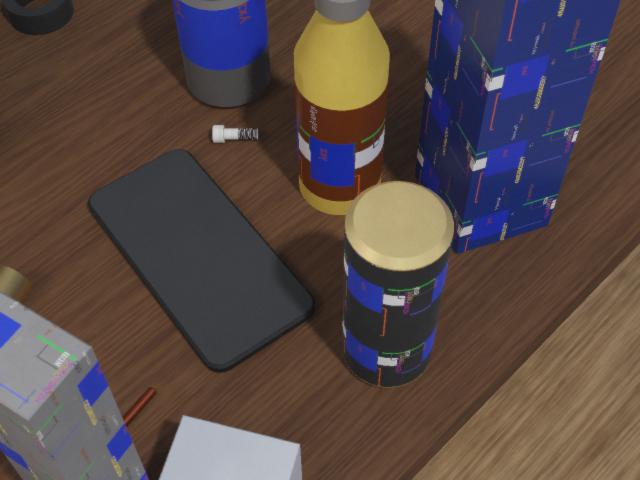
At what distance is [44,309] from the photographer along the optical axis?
59.3 cm

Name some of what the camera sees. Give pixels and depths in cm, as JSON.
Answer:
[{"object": "phone", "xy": [201, 259], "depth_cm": 60.3}]

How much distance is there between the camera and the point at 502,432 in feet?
4.817

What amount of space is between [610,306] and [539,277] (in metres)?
1.051

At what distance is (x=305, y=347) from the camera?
577 millimetres

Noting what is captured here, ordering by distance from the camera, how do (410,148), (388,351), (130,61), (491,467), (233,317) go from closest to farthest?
1. (388,351)
2. (233,317)
3. (410,148)
4. (130,61)
5. (491,467)

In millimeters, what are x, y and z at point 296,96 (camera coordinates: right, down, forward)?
(-14, -85, 568)

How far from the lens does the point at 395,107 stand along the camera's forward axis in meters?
0.685

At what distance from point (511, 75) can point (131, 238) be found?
0.264m

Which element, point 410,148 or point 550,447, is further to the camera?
point 550,447

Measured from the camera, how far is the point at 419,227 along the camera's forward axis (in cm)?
46.2

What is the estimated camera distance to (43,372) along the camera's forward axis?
13.84 inches

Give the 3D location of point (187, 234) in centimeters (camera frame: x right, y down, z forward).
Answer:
(-8.5, -0.4, 61.4)

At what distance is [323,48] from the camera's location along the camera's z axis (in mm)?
524

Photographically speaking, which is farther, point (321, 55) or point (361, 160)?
point (361, 160)

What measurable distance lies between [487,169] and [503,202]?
4.2cm

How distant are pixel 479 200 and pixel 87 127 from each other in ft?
0.934

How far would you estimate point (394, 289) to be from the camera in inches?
18.41
